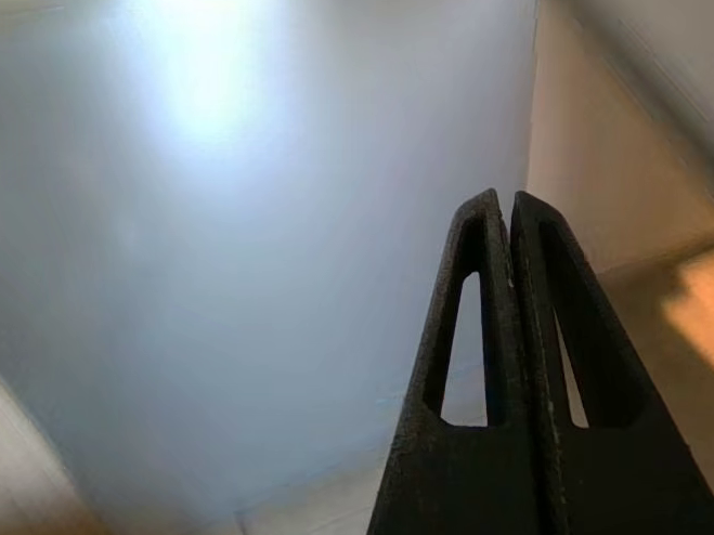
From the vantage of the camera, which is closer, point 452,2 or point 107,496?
point 452,2

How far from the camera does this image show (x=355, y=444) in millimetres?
1035

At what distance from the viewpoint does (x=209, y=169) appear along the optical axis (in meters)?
0.665

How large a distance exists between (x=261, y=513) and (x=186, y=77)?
0.689m

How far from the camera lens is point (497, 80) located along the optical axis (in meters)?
0.724

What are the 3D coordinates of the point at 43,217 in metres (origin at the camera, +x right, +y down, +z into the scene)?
(-0.265, -0.044, 0.638)

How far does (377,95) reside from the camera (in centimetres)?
68.2

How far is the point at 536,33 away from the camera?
71.4 centimetres

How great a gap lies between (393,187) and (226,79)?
0.222 metres

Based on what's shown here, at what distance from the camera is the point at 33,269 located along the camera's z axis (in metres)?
0.664

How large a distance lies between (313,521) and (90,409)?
404 mm

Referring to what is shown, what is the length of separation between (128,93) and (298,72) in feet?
0.472

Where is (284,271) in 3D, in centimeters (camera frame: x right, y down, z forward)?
(-7.5, 0.3, 77.6)

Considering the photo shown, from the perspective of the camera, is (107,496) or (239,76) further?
(107,496)

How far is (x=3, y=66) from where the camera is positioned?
54.9cm

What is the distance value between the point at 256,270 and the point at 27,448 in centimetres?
39.0

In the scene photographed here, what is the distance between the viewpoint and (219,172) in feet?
2.201

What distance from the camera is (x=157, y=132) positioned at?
624 mm

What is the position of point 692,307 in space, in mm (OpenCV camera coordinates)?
(623, 74, 1231)

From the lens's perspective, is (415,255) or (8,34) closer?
(8,34)

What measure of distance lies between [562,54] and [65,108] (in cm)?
51.3
